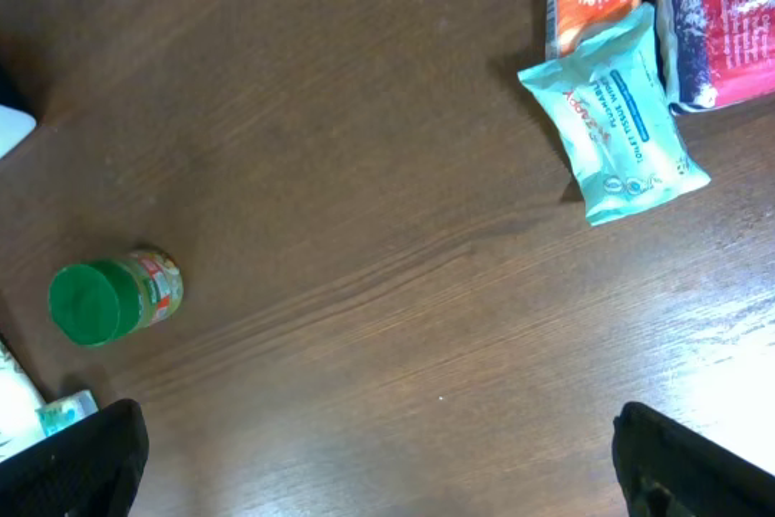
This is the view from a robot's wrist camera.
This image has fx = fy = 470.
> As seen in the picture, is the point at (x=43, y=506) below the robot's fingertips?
Yes.
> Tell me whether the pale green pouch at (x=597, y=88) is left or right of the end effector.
Right.
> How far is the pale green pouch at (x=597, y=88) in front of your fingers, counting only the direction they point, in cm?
Roughly 23.3 centimeters.
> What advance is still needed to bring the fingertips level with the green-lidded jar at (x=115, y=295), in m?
Roughly 0.230 meters.
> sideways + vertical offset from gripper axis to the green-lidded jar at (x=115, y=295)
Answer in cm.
Left: 19.5 centimeters; down: 9.8 centimeters.
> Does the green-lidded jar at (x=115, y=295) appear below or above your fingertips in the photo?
Above.
